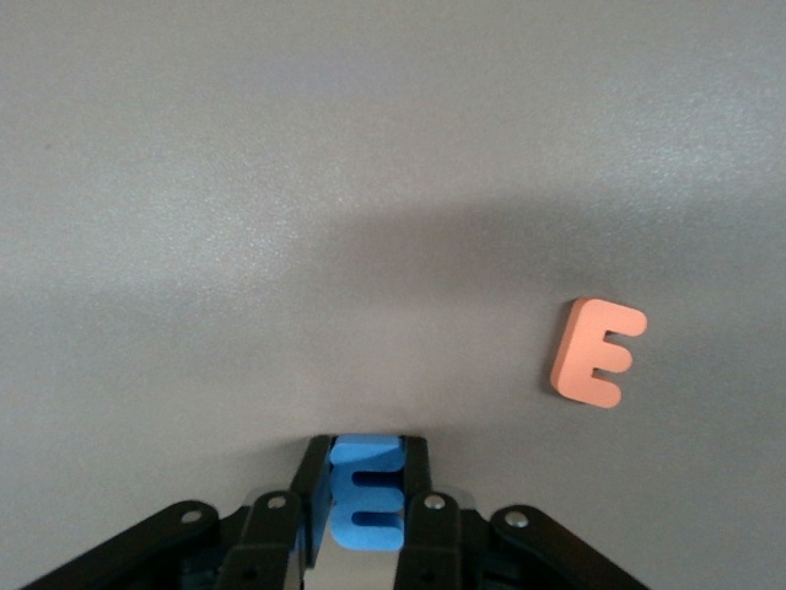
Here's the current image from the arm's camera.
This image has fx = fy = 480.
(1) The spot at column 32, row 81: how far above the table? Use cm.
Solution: Around 0.0cm.
